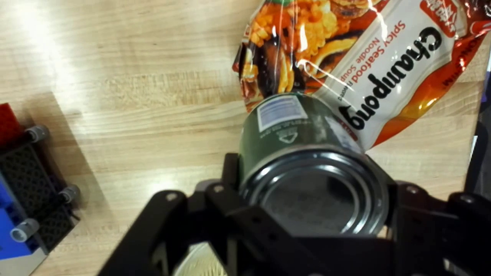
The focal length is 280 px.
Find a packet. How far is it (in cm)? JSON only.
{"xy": [376, 55], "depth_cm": 16.7}
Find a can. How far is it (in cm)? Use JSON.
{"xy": [316, 183], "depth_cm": 12.6}
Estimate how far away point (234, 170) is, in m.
0.139
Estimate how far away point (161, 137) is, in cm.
22.8
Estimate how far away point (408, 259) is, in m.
0.074
